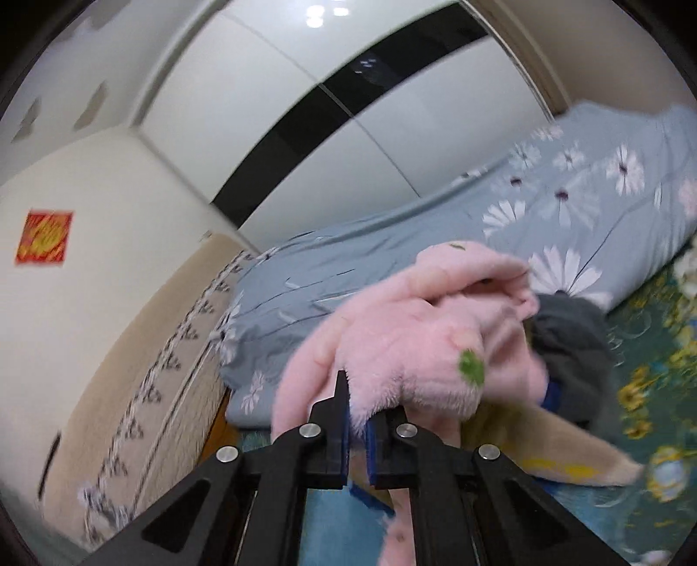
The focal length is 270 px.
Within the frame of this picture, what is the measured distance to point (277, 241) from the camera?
1647 millimetres

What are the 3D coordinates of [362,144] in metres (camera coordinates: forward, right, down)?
(1.220, 0.047, -0.835)

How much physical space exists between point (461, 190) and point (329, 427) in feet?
3.345

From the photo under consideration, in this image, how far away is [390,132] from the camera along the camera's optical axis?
1.158 meters

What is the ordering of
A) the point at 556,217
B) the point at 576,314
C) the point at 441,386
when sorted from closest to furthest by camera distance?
the point at 441,386
the point at 576,314
the point at 556,217

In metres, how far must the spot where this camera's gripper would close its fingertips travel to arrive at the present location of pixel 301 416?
0.041

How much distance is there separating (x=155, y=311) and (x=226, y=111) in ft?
3.852

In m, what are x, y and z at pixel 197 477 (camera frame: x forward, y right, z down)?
(0.052, -0.044, 0.049)

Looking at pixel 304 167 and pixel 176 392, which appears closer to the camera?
pixel 176 392

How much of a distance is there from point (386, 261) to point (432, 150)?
85.8 centimetres

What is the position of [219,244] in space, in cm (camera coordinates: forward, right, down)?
(129.6, -73.5, -31.8)

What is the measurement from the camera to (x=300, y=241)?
1.078 meters

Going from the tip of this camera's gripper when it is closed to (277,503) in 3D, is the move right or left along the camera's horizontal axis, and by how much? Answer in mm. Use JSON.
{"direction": "left", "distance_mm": 19}

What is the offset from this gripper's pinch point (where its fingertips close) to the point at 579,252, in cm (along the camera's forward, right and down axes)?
(25.0, 45.1, -13.8)

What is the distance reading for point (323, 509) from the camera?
17.40 inches

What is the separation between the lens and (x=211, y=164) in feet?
4.337

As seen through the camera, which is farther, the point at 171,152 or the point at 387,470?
the point at 171,152

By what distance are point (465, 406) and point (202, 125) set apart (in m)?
1.825

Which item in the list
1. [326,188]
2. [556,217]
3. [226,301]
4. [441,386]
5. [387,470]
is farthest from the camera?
[326,188]

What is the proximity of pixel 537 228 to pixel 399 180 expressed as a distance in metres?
0.988

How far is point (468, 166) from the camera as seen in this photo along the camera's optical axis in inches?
47.70

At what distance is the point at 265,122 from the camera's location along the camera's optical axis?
1.158m

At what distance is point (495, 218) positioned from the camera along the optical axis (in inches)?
24.83

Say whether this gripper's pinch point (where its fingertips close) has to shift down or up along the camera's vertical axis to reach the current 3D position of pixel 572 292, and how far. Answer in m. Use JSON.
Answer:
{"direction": "up", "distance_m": 0.055}

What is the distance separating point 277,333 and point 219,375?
15.52 inches

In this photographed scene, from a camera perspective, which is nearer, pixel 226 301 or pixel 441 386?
pixel 441 386

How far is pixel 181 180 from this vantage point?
4.408 feet
